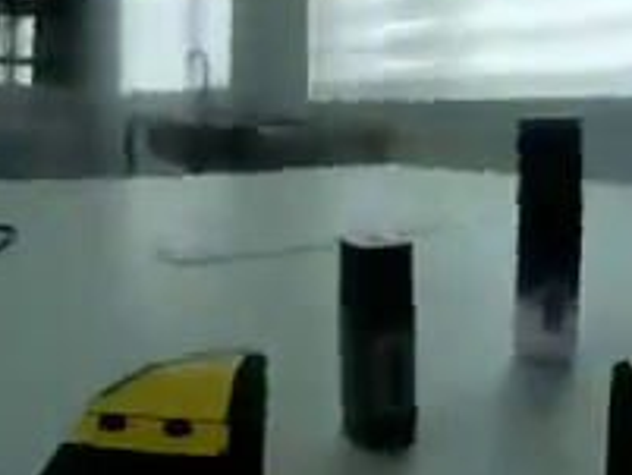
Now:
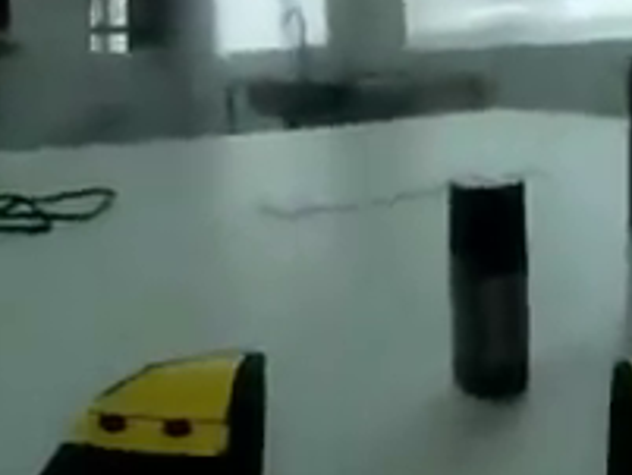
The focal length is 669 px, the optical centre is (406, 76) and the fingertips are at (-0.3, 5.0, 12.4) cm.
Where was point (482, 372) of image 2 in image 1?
[371, 425]
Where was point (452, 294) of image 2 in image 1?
[342, 349]
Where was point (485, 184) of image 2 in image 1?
[374, 242]
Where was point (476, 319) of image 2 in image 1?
[365, 374]
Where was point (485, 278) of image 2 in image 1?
[374, 335]
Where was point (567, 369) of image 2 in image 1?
[456, 424]
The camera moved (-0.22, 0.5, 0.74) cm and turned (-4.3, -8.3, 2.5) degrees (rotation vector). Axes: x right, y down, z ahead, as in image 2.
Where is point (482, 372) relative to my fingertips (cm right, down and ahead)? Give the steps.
Match in image 1: (371, 425)
Lens distortion: too large to triangulate
Estimated depth: about 22.2 cm
Right of the camera: about 2.7 cm
Down from the camera: about 10.6 cm
Offset = (right, down, depth) - fingertips = (2.7, 10.6, 22.2) - (-0.3, 5.0, 12.4) = (3.0, 5.6, 9.8) cm
Would the fingertips close on that exact spot? no
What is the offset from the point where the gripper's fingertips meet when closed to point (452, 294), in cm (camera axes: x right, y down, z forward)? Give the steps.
Match in image 1: (342, 349)
Lens distortion: too large to triangulate
Estimated depth: about 23.4 cm
Right of the camera: about 1.7 cm
Down from the camera: about 7.9 cm
Offset = (right, down, depth) - fingertips = (1.7, 7.9, 23.4) - (-0.3, 5.0, 12.4) = (2.0, 2.9, 11.0) cm
Would the fingertips close on that exact spot? no
